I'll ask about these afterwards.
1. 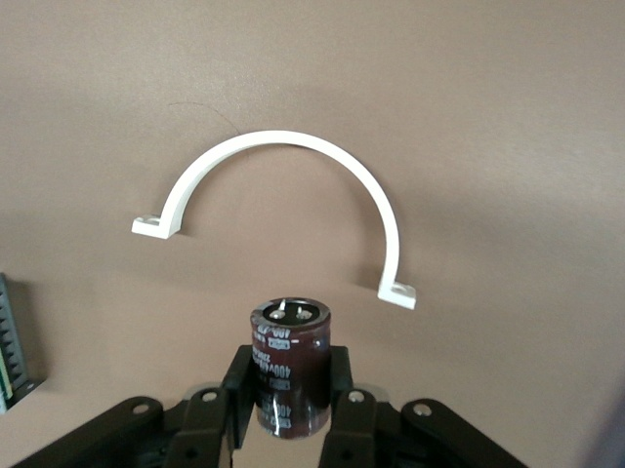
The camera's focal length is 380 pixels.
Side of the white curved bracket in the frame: left.
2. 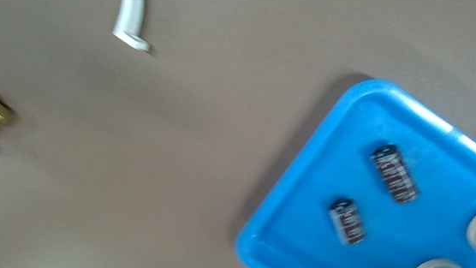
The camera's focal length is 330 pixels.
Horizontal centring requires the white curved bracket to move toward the right.
